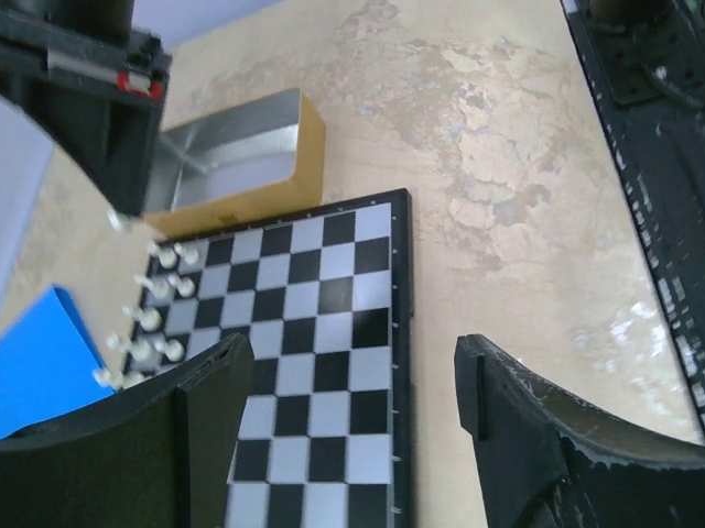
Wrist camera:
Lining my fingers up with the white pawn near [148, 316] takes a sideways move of 21.5 centimeters to the left.
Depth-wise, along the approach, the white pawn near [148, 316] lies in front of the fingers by 18.7 centimeters.
